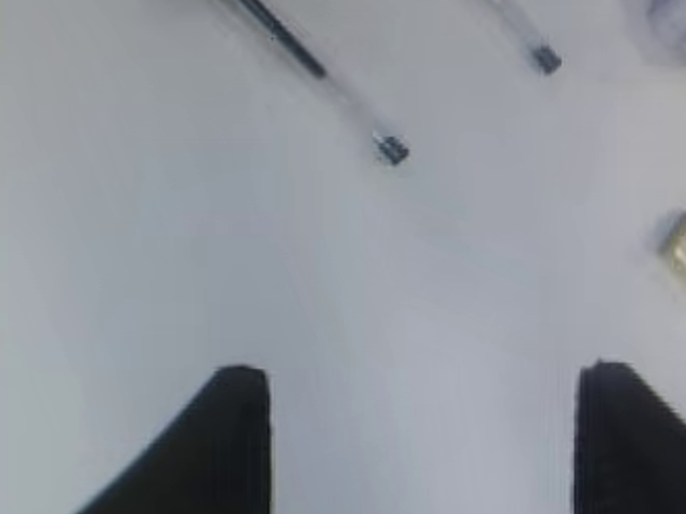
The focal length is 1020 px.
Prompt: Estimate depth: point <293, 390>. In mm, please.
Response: 333

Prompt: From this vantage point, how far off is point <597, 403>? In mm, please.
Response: 108

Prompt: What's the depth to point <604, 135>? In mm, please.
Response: 368

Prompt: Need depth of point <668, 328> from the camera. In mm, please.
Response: 373

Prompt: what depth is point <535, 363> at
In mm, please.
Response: 357

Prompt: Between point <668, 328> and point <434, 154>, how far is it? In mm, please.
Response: 110

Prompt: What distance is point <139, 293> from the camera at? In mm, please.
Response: 321

